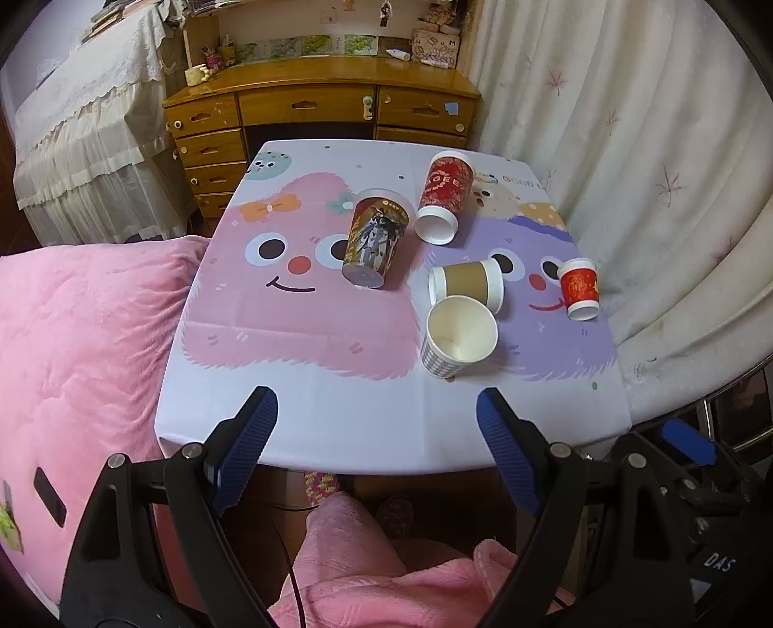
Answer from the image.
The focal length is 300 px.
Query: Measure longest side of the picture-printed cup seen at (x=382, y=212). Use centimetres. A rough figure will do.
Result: roughly 14 cm
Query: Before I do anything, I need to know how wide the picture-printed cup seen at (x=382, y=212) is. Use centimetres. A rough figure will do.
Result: roughly 7 cm
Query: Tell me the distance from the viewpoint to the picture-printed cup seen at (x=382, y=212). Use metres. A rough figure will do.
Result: roughly 0.38 m
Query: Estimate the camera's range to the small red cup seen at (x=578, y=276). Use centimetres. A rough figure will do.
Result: roughly 38 cm
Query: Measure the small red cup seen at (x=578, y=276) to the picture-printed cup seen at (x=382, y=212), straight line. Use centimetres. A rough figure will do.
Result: roughly 31 cm
